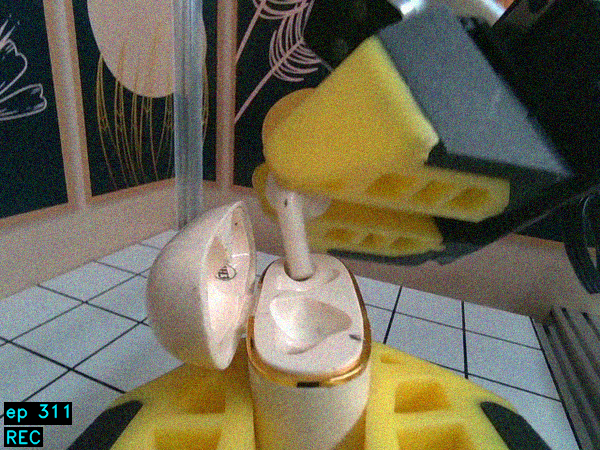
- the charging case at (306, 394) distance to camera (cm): 5.6
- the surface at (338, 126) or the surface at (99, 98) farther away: surface at (99, 98)
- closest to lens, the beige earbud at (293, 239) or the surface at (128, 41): beige earbud at (293, 239)
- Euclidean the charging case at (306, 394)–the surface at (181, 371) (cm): 3.0
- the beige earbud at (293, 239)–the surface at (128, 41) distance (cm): 68.0
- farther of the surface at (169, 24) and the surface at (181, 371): surface at (169, 24)
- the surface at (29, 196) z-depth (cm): 51.6
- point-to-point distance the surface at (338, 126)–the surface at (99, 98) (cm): 62.8
